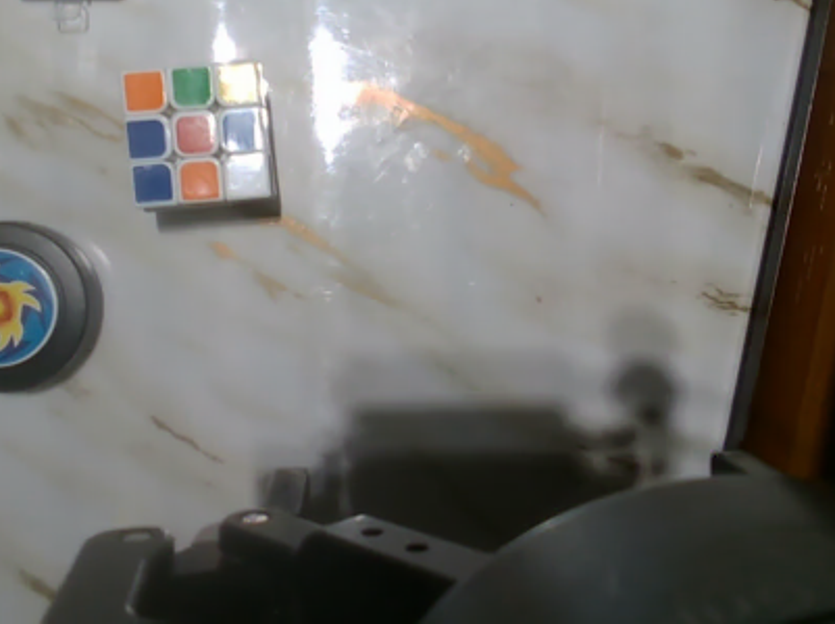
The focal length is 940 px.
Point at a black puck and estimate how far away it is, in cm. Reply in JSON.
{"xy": [9, 300], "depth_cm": 39.8}
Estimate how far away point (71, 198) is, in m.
0.427
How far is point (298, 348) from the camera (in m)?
0.429
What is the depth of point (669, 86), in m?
0.425
